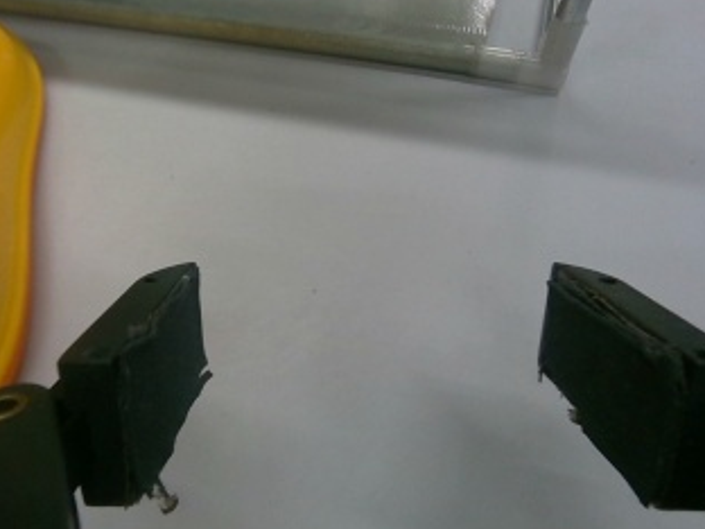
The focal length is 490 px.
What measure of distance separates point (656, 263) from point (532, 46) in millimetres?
110

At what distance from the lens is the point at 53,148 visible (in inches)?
7.29

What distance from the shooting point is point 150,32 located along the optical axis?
0.227 metres

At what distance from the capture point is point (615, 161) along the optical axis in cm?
17.5

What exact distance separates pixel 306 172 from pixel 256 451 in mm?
95

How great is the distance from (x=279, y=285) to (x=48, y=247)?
8.0 centimetres

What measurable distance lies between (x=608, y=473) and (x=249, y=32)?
0.684 feet

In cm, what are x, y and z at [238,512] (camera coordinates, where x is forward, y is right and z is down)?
(11.5, -2.7, 5.9)

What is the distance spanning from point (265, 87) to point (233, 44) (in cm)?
3.6

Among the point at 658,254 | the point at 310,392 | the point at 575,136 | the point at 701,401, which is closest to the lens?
the point at 701,401

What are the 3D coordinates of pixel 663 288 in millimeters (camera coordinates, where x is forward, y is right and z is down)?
(147, 90, 7)

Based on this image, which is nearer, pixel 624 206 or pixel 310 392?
pixel 310 392

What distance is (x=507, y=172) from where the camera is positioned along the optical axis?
0.173 meters

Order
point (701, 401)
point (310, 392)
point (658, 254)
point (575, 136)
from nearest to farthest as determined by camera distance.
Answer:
point (701, 401), point (310, 392), point (658, 254), point (575, 136)

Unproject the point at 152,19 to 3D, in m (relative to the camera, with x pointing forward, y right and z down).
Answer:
(0.221, -0.092, -0.113)

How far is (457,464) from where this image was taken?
0.394ft

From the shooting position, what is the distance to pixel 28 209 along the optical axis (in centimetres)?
16.4

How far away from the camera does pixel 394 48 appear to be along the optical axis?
20.0 cm

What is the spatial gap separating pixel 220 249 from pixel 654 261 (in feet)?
0.439

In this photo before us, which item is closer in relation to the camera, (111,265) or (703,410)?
(703,410)

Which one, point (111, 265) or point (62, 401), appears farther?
point (111, 265)

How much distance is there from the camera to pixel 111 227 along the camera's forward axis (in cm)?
16.3

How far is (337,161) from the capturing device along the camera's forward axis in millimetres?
177
